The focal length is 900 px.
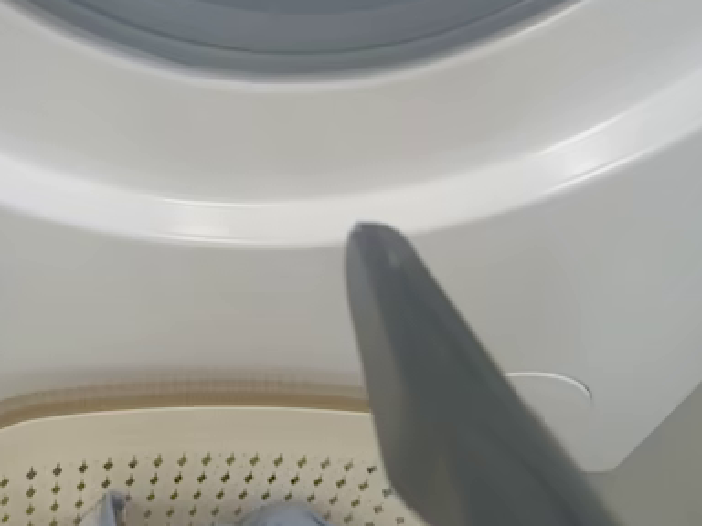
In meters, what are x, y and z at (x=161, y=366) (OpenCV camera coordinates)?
(-0.089, 0.049, 0.433)

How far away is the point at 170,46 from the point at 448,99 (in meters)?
0.11

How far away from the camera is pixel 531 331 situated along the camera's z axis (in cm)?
47.1

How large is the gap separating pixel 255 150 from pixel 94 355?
0.430ft

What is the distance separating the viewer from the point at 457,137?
375 mm

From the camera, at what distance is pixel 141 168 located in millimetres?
353

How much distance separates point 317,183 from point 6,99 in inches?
5.19

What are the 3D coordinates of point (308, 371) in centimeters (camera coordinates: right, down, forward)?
(-2.2, 5.2, 45.4)

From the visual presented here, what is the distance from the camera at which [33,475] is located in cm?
42.0

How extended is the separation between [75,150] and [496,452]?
28.8 centimetres

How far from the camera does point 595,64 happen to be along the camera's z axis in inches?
14.09

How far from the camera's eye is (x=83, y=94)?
0.32m

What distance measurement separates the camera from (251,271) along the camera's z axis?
0.39 m

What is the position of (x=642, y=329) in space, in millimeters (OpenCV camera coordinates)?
(140, 30, 487)

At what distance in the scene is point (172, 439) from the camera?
438 mm

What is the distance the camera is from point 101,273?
1.228ft
